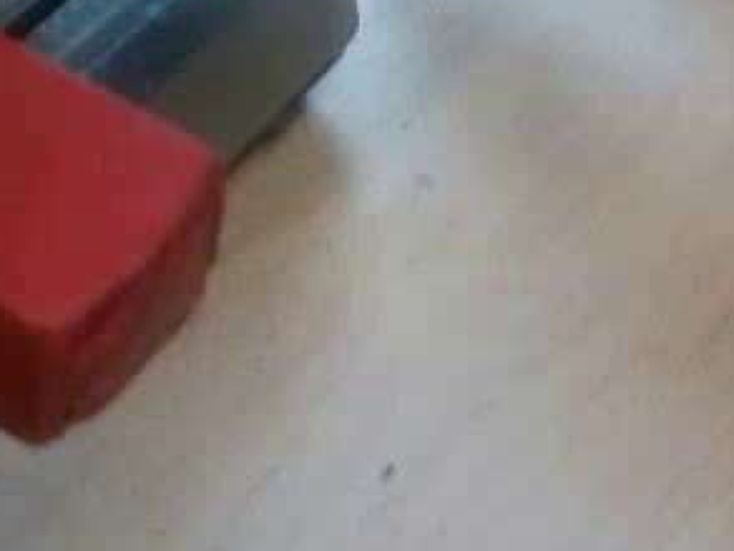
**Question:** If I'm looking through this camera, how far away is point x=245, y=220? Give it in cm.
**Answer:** Around 35.8 cm.

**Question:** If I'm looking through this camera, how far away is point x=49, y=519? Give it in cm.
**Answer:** Around 30.3 cm.

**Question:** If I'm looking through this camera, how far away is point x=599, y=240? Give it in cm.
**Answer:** Around 36.9 cm.

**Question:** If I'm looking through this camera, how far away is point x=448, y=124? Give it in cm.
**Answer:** Around 38.7 cm.

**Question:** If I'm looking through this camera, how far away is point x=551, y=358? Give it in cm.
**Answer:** Around 34.4 cm.

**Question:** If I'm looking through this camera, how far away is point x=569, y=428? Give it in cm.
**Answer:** Around 33.3 cm.

